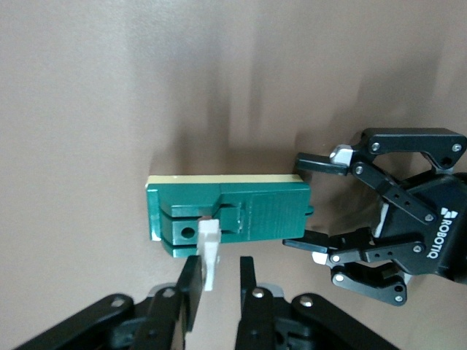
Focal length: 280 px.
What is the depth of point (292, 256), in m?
0.264
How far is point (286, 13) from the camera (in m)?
0.186
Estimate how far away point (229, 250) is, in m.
0.251
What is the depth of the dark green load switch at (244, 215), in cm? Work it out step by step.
True size ≈ 12.0 cm
Opposite edges: (148, 217), (311, 214)
Size in pixels = √((311 − 148)² + (217 − 214)²) = 163 px
Depth = focal length × true size / size in pixels = 280 × 12.0 / 163 = 20.6 cm
